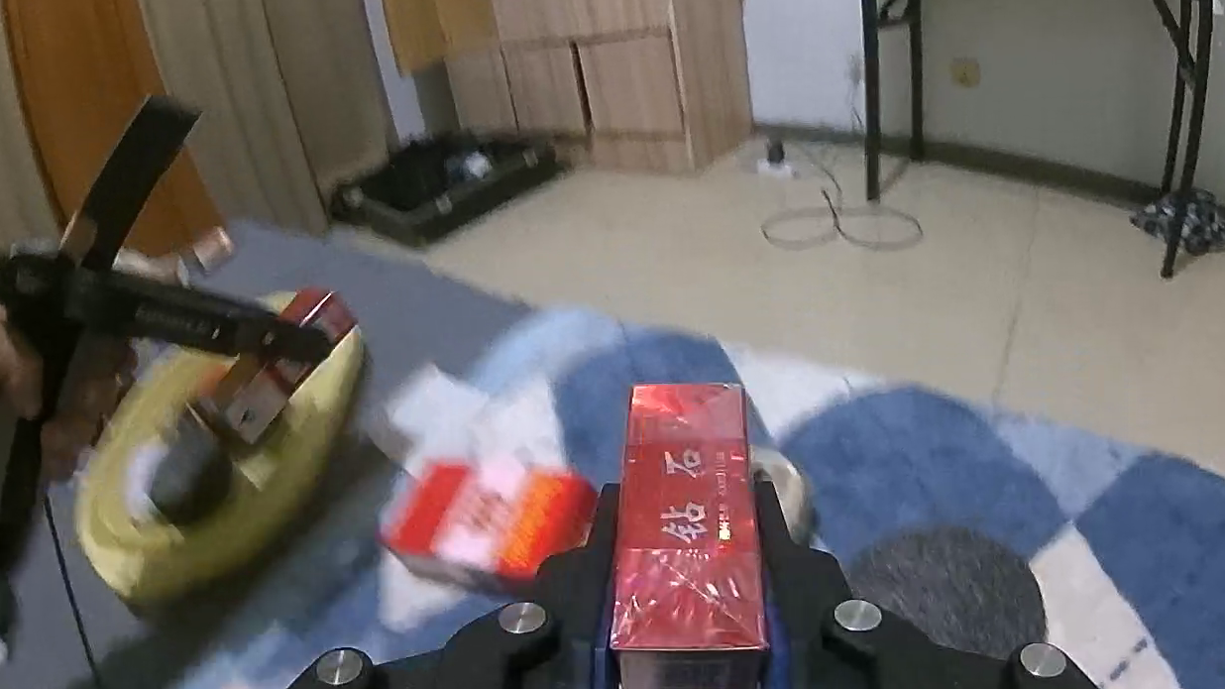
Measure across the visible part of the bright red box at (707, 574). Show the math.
True span ≈ 2.2 cm
Edges: (615, 574), (761, 574)
Span in pixels = 761 - 615 = 146 px
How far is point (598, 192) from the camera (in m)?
1.85
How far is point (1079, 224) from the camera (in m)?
1.36
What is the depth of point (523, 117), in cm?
202.3
